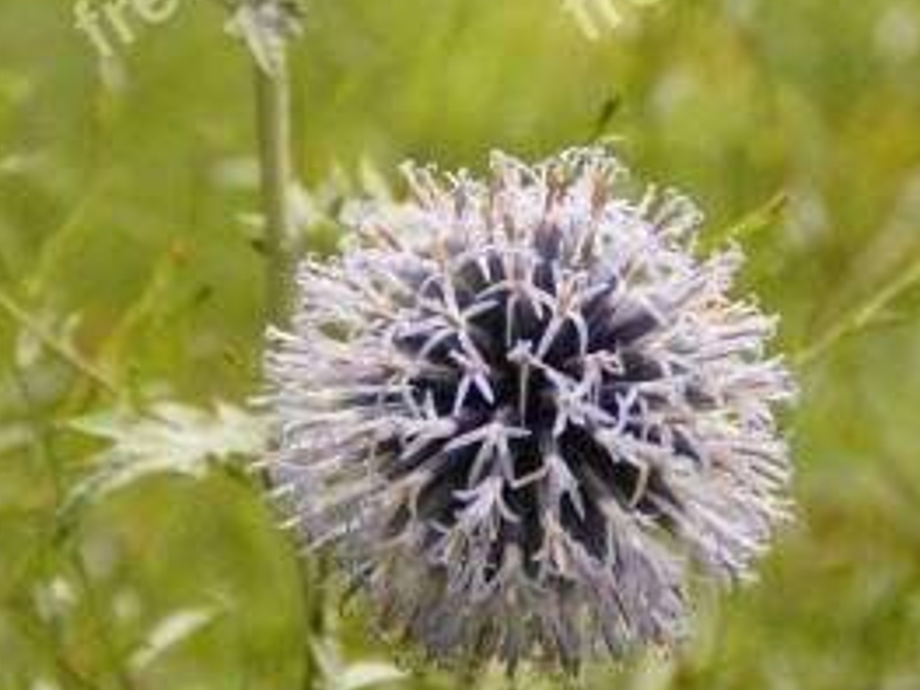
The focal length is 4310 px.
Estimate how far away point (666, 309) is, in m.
0.361
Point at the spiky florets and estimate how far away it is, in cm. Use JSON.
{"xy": [526, 411], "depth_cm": 35.9}
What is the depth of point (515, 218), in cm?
36.4
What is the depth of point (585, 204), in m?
0.365
